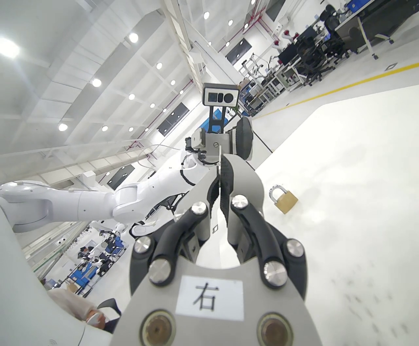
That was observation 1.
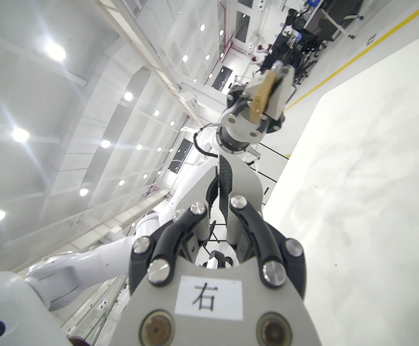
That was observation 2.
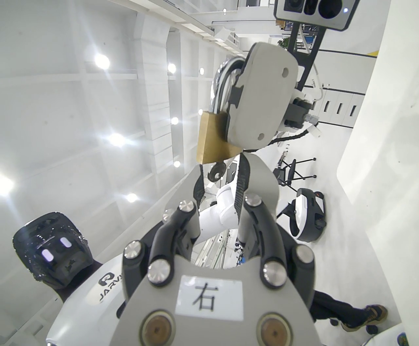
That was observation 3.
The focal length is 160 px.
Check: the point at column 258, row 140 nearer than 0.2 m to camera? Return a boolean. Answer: True
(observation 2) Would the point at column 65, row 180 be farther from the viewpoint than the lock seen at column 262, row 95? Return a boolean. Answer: True
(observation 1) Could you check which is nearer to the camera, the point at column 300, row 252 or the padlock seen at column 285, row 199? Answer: The point at column 300, row 252.
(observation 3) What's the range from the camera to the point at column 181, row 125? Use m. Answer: 4.49 m.
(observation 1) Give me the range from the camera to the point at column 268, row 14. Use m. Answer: 5.16 m.
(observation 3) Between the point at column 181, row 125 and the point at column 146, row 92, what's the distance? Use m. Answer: 1.44 m.
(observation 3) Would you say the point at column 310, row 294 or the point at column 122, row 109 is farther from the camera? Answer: The point at column 122, row 109.
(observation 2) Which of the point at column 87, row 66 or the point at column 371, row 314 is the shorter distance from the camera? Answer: The point at column 371, row 314.
